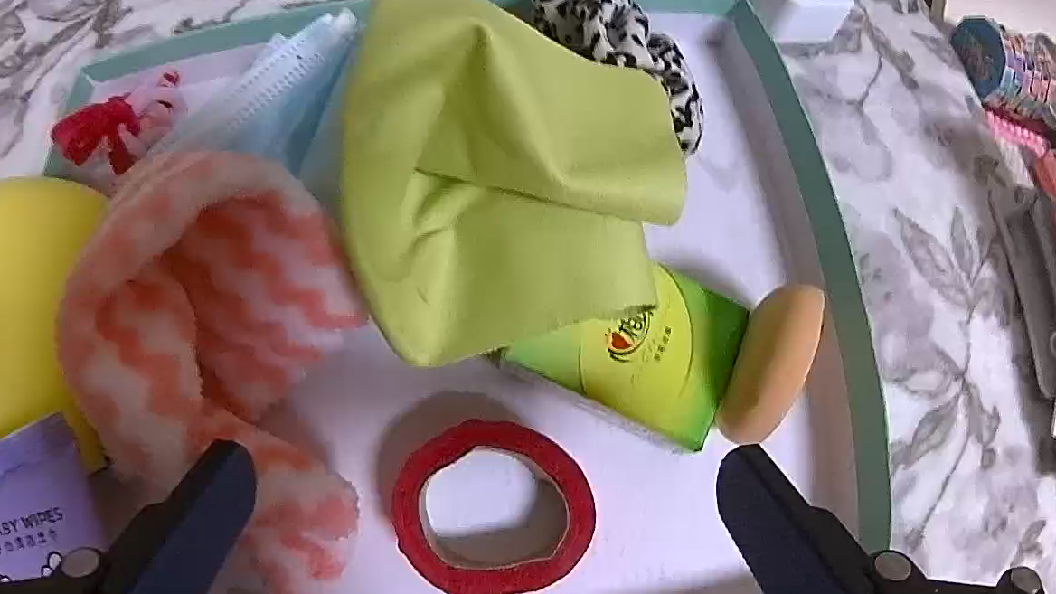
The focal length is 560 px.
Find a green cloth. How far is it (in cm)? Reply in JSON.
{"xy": [504, 165], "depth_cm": 13.2}
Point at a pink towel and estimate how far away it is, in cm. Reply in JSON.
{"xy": [212, 287], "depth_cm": 13.4}
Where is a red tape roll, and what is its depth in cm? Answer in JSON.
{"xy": [448, 447], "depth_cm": 15.5}
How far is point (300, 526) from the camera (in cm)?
12.6
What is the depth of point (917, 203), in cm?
19.7
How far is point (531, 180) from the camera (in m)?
0.129
